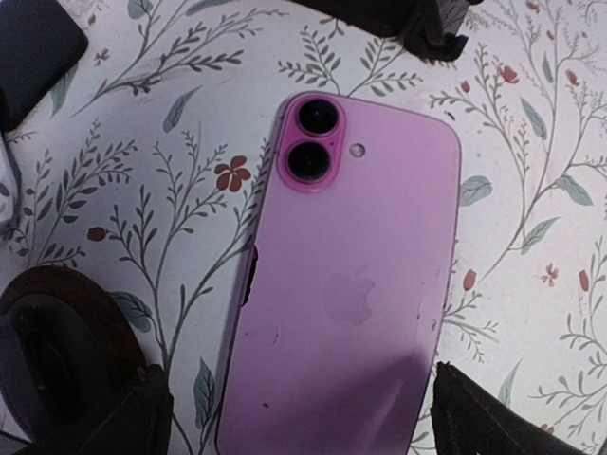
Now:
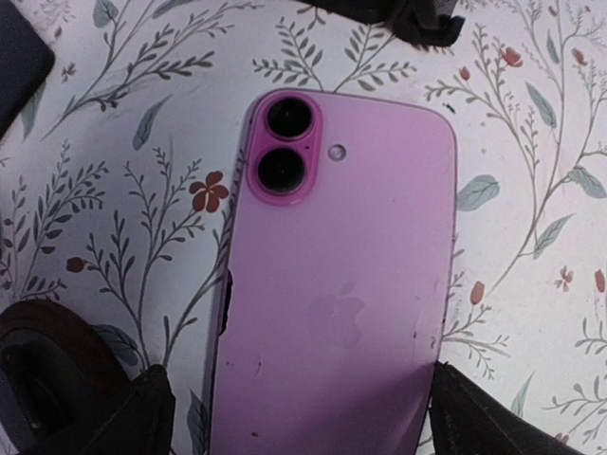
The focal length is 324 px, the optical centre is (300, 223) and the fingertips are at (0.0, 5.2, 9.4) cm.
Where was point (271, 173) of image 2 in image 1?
[299, 164]
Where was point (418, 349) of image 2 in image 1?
[421, 329]
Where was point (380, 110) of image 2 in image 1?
[397, 117]
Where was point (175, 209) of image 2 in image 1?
[200, 186]
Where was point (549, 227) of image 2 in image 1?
[537, 227]
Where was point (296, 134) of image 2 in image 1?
[323, 131]
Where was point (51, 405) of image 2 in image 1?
[59, 367]
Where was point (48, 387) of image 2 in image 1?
[58, 349]
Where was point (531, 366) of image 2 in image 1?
[518, 354]
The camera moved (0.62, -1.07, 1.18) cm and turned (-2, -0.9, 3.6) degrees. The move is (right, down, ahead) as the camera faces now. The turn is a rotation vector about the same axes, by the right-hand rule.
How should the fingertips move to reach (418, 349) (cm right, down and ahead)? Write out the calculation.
Match in image 1: (421, 329)
Lens distortion: too large to triangulate
Depth by eye ~ 9.6 cm
Right of the camera ~ 3.9 cm
Down from the camera ~ 4.2 cm
Offset = (right, down, depth) - fingertips = (3.9, 4.2, 9.6) - (0.0, 5.2, 9.4) = (3.9, -1.0, 0.2) cm
Between the fingers? maybe
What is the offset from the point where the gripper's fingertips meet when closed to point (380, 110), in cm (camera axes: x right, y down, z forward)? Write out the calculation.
Match in image 1: (397, 117)
Lens distortion: too large to triangulate
Depth by eye ~ 10.6 cm
Right of the camera ~ 2.8 cm
Down from the camera ~ -3.9 cm
Offset = (right, down, depth) - fingertips = (2.8, -3.9, 10.6) - (0.0, 5.2, 9.4) = (2.8, -9.1, 1.2) cm
Between the fingers? no
